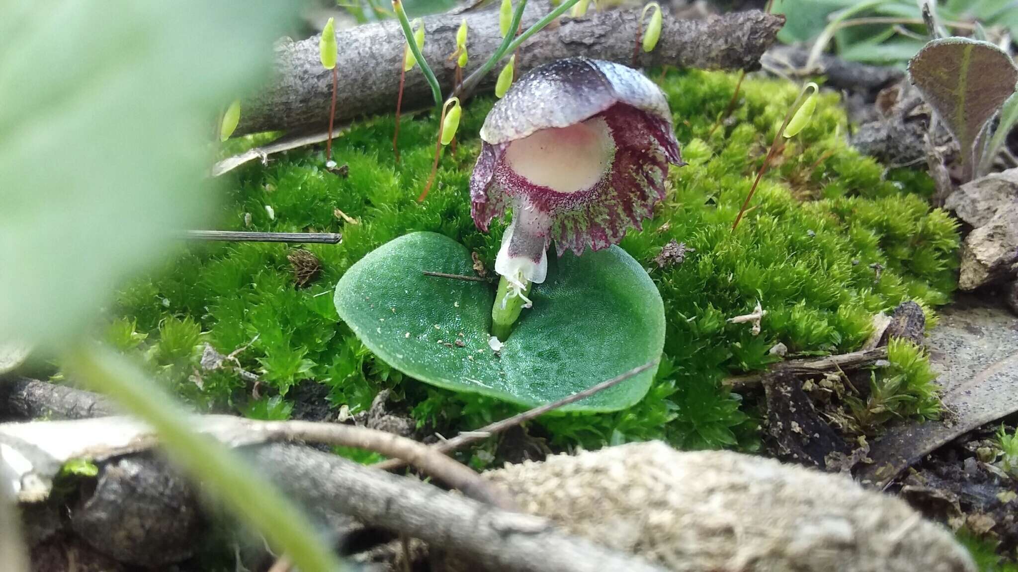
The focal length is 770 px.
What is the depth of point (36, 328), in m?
0.029
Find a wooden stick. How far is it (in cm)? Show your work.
Location: (266, 236)
Edge pixels: (184, 234), (341, 238)
Apparent size = √((341 - 184)² + (238 - 234)²) = 157 px
Physical size ≈ 1.3 cm
Distance = focal length · physical size / apparent size = 770 · 1.3 / 157 = 6.4 cm
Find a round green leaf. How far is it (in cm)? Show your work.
Location: (543, 342)
Edge pixels: (335, 299), (662, 345)
Apparent size = √((662 - 335)² + (345 - 299)²) = 330 px
Physical size ≈ 2.7 cm
Distance = focal length · physical size / apparent size = 770 · 2.7 / 330 = 6.3 cm
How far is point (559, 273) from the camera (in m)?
0.069
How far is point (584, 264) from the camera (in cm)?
6.8
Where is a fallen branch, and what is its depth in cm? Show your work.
Location: (315, 493)
Edge pixels: (0, 437), (656, 569)
Apparent size = √((656 - 0)² + (569 - 437)²) = 669 px
Physical size ≈ 3.8 cm
Distance = focal length · physical size / apparent size = 770 · 3.8 / 669 = 4.4 cm
